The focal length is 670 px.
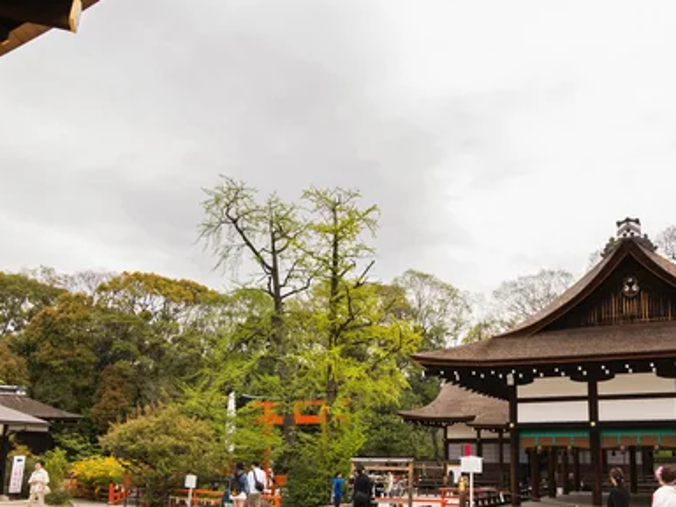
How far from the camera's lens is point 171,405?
27.1 metres

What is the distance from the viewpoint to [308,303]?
90.2ft

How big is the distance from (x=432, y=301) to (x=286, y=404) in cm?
2865

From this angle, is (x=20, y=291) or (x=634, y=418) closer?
(x=634, y=418)

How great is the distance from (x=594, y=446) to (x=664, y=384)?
8.11ft

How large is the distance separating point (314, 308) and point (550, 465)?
1122 centimetres

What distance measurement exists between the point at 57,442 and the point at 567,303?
37.2 m

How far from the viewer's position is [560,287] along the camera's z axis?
50.3 meters

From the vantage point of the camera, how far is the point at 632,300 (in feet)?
61.2

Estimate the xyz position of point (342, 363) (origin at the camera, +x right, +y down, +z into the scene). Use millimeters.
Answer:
(184, 3931, 23722)

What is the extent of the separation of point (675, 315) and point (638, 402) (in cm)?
295

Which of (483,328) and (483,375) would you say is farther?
(483,328)

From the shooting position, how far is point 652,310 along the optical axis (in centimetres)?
1834

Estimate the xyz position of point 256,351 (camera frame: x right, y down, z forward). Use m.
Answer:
(-3.00, 3.66, 25.12)

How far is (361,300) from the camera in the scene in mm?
24549

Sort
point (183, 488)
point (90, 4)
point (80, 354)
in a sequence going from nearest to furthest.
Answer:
point (90, 4) → point (183, 488) → point (80, 354)

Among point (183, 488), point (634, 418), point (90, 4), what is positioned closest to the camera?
point (90, 4)

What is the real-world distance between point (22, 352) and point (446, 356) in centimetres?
3967

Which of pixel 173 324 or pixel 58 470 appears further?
pixel 173 324

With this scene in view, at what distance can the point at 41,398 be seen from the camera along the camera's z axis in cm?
4750

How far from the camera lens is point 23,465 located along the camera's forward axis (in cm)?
2711

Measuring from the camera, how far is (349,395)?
1001 inches

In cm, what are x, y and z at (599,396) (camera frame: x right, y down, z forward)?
(708, 389, 1736)
